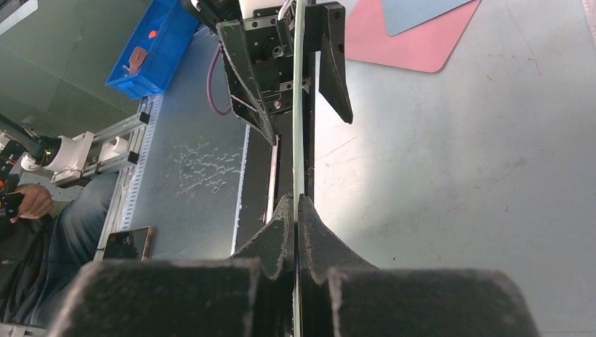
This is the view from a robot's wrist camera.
(1) Distance of the spot at pixel (339, 124) from the lens? (Unit: cm)
Solution: 50.2
(2) What's the depth to the spot at pixel (358, 251)? (Unit: cm)
Solution: 40.8
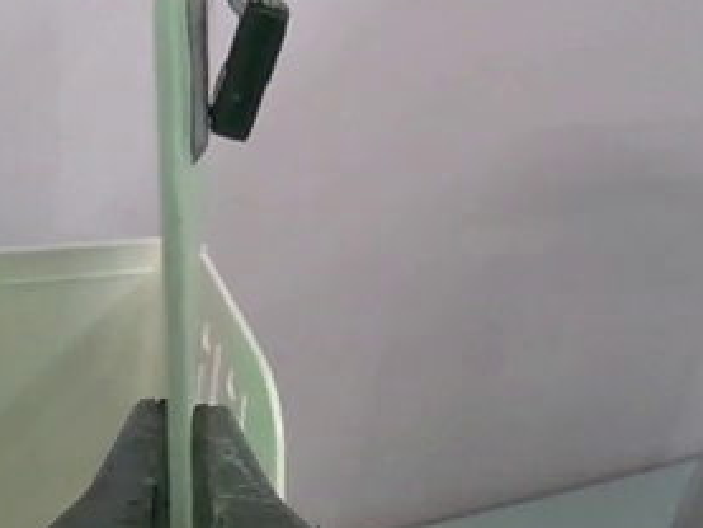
(3) Distance of the spot at pixel (447, 151) from the lens? (Unit: cm)
Solution: 51.4
(4) What's the depth to the spot at pixel (513, 526)? (Unit: cm)
Solution: 66.0
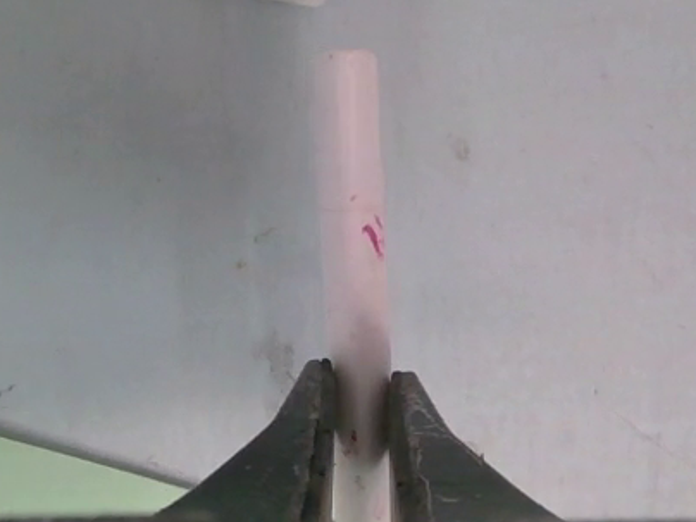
(5) Distance of the spot at pixel (610, 457) from the lens? (Unit: cm)
Solution: 20.4
(6) What's the depth to the spot at pixel (471, 118)? (Unit: cm)
Solution: 19.3
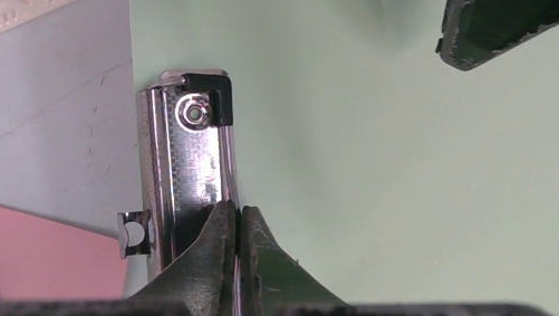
(7) Distance of the spot at pixel (394, 235) from the lens? (Unit: cm)
Solution: 17.3
(8) What's the depth to the spot at pixel (219, 7)? (Unit: cm)
Solution: 15.5
